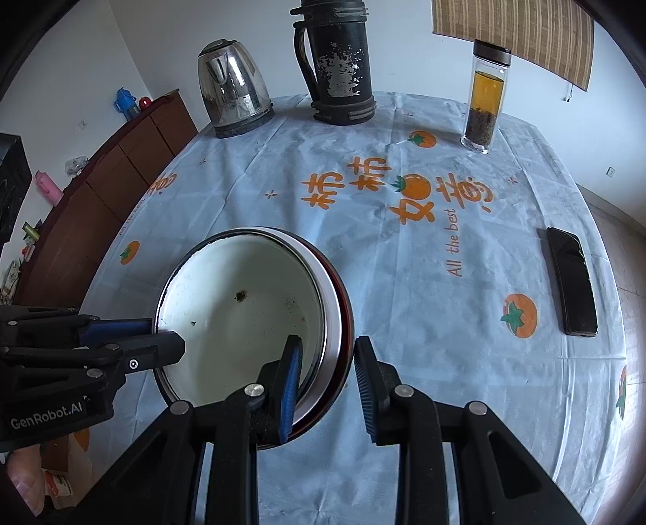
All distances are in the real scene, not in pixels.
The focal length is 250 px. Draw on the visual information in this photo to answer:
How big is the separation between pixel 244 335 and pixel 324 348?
0.252 feet

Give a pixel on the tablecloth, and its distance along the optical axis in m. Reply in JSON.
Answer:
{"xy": [404, 251], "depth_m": 0.270}

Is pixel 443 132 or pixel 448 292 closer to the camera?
pixel 448 292

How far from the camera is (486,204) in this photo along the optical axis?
29.0cm

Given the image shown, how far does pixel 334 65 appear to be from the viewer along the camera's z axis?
0.341 m

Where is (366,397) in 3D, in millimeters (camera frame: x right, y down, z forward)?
(16, 49, 81)

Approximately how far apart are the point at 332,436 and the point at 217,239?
185 millimetres

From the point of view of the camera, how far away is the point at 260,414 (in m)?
0.069

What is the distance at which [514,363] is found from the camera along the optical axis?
0.180 metres

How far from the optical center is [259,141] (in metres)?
0.465

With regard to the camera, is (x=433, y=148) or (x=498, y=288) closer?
(x=498, y=288)

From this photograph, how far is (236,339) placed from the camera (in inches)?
6.13

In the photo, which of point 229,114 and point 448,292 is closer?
point 448,292

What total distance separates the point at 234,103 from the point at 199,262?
49.8 centimetres

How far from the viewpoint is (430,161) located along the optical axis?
353 mm

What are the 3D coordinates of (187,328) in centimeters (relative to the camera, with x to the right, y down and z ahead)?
(-8.8, 4.2, 14.0)

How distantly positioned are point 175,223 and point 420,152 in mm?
431

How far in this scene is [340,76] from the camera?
361mm
